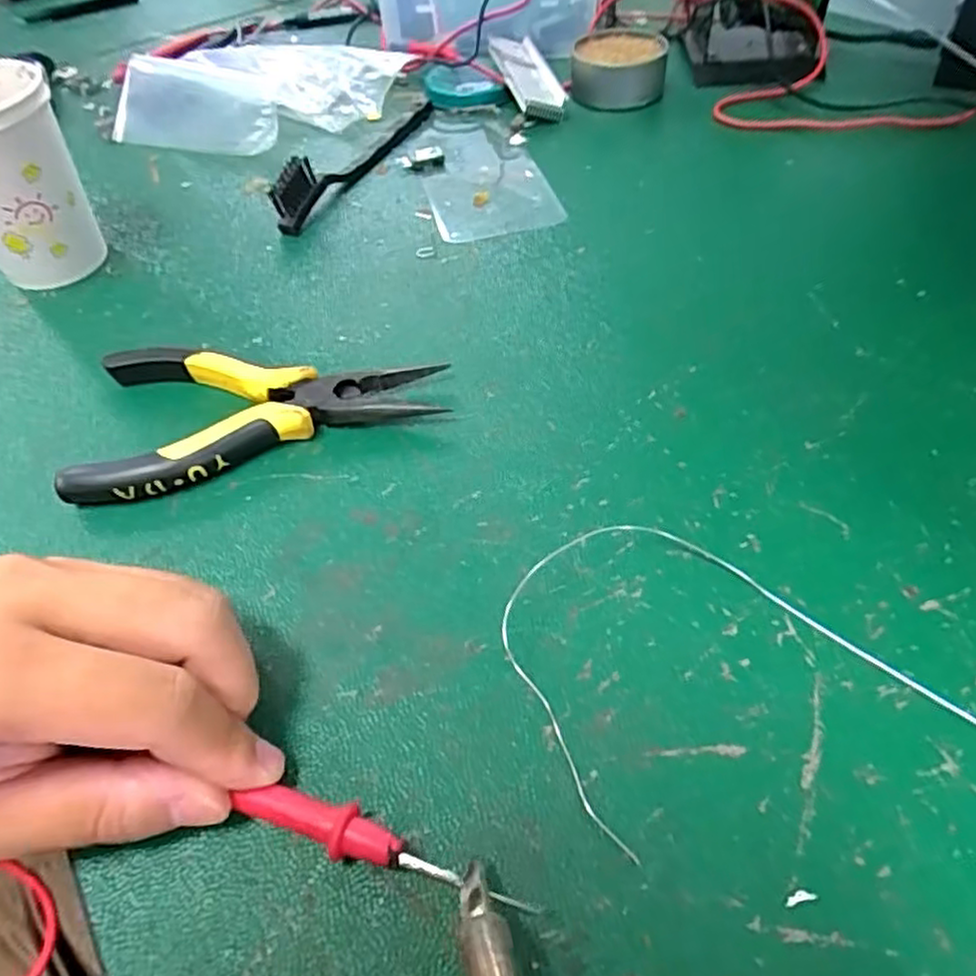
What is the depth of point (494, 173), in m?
0.44
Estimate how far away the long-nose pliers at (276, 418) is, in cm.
30.0
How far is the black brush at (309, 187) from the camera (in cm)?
42.7
